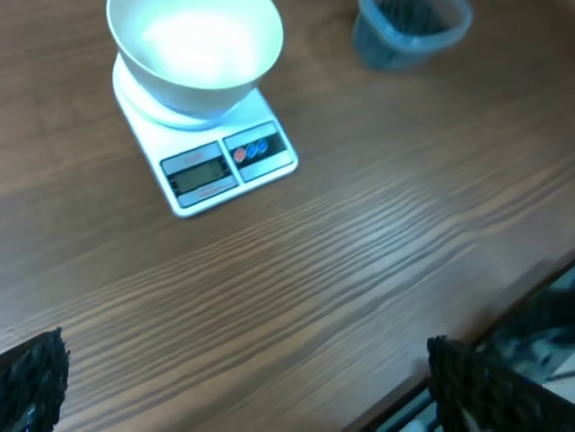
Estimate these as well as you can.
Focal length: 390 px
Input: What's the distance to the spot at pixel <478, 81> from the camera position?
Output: around 62.3 centimeters
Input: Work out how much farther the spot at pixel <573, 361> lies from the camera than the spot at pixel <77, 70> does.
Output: around 7.3 centimeters
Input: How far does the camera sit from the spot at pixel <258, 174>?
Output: around 42.0 centimeters
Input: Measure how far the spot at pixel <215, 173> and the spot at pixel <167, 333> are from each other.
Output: around 16.4 centimeters
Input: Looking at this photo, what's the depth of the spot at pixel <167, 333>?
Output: around 35.0 centimeters
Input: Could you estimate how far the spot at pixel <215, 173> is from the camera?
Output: around 40.1 centimeters
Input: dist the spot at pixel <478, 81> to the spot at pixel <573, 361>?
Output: around 40.7 centimeters
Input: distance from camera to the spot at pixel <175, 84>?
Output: around 32.5 centimeters
